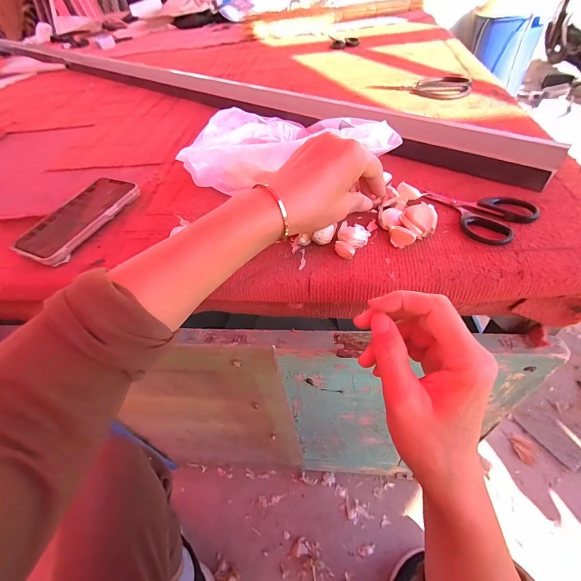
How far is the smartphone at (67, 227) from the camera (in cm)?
38.7
